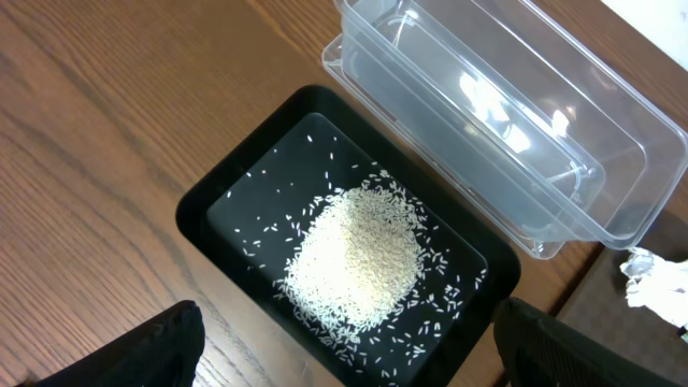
Question: distance left right from fingers to the white tissue?
A) left by 310mm
B) right by 310mm
Answer: B) right by 310mm

Question: For alignment with the black tray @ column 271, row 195, is a left correction of the hand required?
A) Yes
B) No
Answer: A) Yes

Question: How much reach is still needed along the approach axis to get level with the white tissue?
A) 1629mm
B) 809mm
C) 402mm
D) 199mm
Answer: D) 199mm

